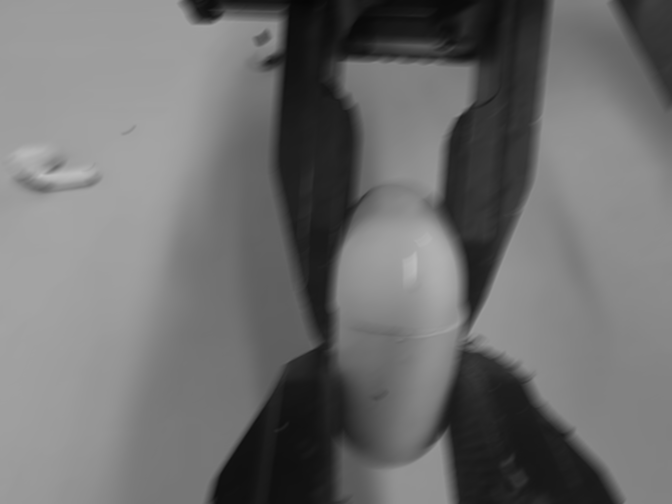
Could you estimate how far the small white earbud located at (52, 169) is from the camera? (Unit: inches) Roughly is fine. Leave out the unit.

8

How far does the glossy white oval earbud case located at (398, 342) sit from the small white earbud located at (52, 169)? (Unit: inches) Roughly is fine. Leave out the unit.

7

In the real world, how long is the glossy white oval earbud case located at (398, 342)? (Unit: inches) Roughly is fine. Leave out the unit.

2

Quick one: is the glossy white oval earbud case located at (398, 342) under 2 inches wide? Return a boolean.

True

